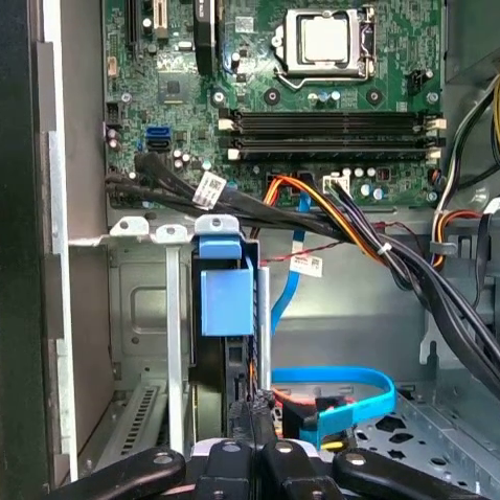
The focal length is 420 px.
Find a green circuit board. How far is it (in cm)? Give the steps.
Position in the image: (156, 88)
Opposite edges: (106, 97), (439, 97)
Span in pixels = 439 - 106 = 333 px
True span ≈ 24.1 cm
Depth = focal length * true span / span in pixels = 420 * 24.1 / 333 = 30.4 cm
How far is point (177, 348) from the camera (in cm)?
16.8
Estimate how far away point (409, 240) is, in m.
0.32
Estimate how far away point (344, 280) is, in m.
0.33
